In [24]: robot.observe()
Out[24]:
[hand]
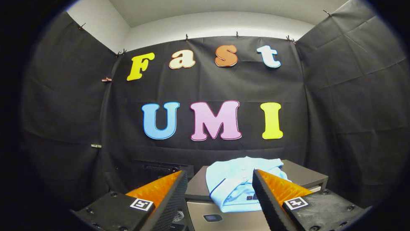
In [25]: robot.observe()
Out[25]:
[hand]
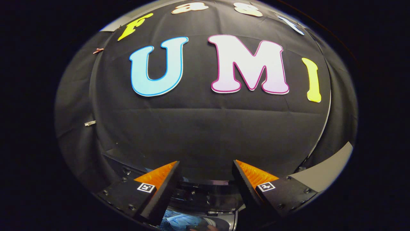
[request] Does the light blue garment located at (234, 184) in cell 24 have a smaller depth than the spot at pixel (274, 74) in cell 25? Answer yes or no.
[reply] Yes.
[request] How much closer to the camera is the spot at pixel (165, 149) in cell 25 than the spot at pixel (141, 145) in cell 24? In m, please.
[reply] 0.481 m.
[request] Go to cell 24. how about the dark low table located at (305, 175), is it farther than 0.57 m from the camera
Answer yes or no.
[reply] No.
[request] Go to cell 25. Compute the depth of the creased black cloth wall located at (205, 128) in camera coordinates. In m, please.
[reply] 0.456 m.
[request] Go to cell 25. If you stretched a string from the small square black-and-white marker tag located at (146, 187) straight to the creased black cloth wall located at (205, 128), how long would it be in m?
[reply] 0.400 m.
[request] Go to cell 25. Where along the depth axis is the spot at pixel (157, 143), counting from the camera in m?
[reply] 0.504 m.
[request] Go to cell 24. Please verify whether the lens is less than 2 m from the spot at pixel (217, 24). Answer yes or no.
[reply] Yes.
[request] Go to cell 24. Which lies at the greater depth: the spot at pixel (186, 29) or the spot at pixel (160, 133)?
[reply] The spot at pixel (186, 29).
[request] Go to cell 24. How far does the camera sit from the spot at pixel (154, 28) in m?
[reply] 1.342 m.
